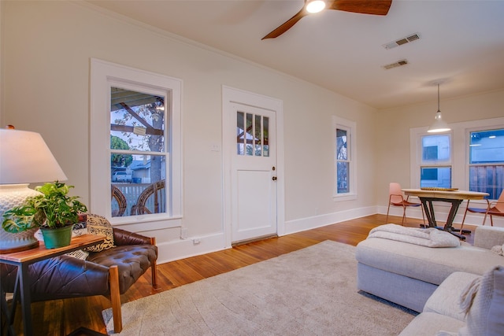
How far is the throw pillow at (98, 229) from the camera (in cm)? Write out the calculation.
Edges: (96, 214), (96, 252)
True size ≈ 32.4 cm
Apparent size = 252 - 214 = 38 px
Focal length ≈ 240 px
Distance from the camera = focal length * true size / apparent size = 240 * 32.4 / 38 = 204.6 cm
